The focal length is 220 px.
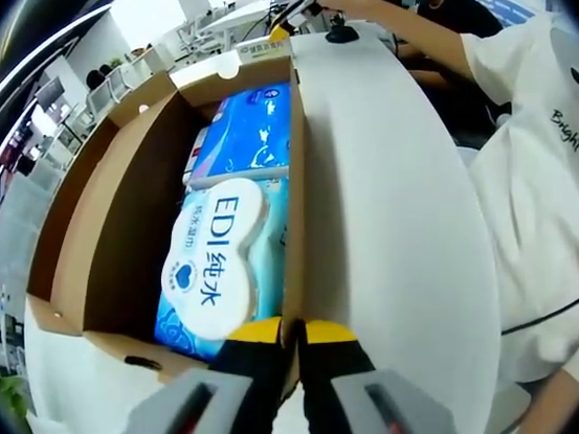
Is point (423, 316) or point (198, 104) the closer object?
point (423, 316)

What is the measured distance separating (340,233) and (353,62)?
36.4 cm

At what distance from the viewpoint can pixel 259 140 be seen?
7.12 inches

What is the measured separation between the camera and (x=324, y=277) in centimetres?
17.4

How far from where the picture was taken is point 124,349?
0.092 meters

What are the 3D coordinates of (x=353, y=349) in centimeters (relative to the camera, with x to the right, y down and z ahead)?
(2.5, 5.1, 7.1)

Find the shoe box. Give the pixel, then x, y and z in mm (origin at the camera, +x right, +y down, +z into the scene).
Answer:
(109, 230), at (-149, 10, 138)

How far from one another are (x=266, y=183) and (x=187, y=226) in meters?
0.066

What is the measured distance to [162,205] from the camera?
0.667 feet

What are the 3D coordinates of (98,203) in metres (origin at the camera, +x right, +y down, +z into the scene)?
(-0.185, -0.015, 0.155)

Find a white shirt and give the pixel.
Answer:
(538, 178)

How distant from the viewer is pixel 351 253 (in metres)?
0.178

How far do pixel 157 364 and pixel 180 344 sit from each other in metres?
0.029

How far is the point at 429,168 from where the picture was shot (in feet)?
0.653

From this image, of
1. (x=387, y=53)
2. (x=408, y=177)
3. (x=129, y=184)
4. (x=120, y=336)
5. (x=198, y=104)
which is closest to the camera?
(x=120, y=336)

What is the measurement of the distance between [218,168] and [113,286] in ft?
0.447

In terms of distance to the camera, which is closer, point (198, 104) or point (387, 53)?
point (198, 104)

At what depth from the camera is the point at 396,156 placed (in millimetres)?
215

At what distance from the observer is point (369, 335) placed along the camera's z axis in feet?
0.471
